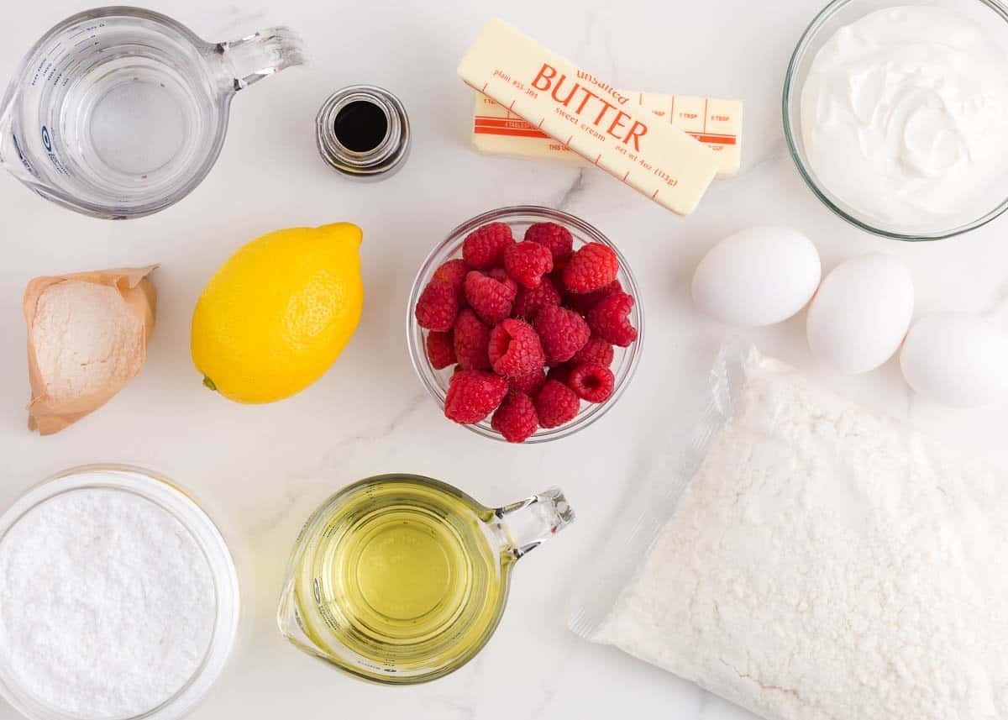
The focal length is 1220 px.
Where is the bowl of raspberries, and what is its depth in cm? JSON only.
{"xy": [524, 325], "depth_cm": 48.8}
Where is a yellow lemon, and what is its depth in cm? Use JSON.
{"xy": [279, 312], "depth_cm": 51.1}
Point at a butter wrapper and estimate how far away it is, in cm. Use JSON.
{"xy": [590, 116], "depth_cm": 53.4}
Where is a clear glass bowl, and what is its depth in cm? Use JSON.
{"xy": [519, 229], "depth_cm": 56.4}
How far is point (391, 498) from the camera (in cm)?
53.8
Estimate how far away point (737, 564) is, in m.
0.548
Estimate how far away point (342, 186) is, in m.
0.570
